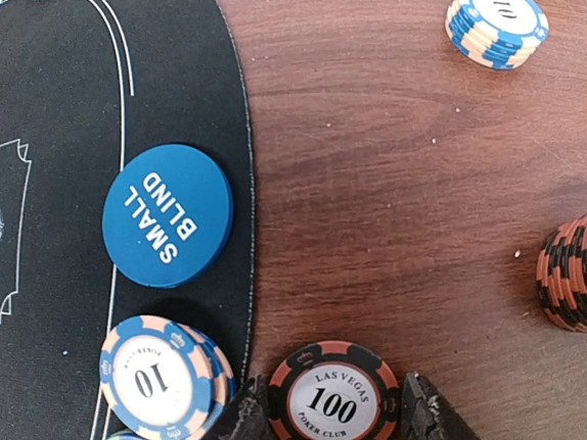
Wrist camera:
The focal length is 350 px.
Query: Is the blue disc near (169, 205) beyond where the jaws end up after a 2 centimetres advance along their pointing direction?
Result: yep
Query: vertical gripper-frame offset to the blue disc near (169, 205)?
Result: 4.6 centimetres up
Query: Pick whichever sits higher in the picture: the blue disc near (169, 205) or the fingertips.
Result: the blue disc near (169, 205)
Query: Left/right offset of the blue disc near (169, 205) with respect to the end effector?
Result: 5.4 centimetres to the left
